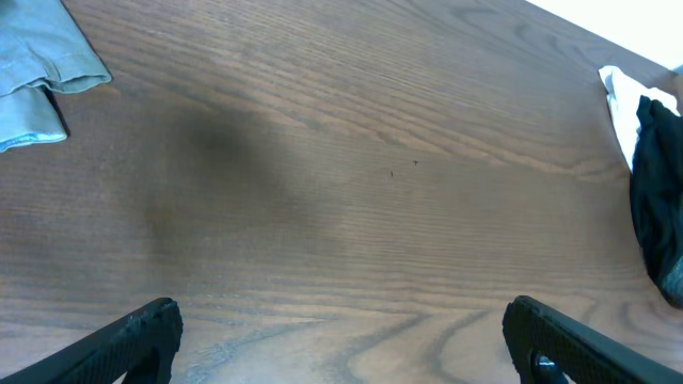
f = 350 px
Could you tell me how far apart the spot at pixel column 132, row 207 and the spot at pixel column 209, row 36 really are?
17.9 cm.

Could you tell me how far apart the spot at pixel column 515, row 102 and the spot at pixel column 61, row 219 really are?
54.9 cm.

Could you tell me how far apart the spot at pixel column 48, row 109 and the spot at pixel column 143, row 314 really are?
24.4 cm.

Could you check which is nearer to the camera, the spot at pixel column 406, row 266 or the spot at pixel column 48, row 109?
The spot at pixel column 48, row 109.

the depth at the spot at pixel column 61, row 219?
23.7 cm.

Compute the depth of the spot at pixel column 143, row 314 in camera coordinates.
8.0 cm.

Checking: how far is the spot at pixel column 209, row 36 from my camera right now?
33.0 cm.

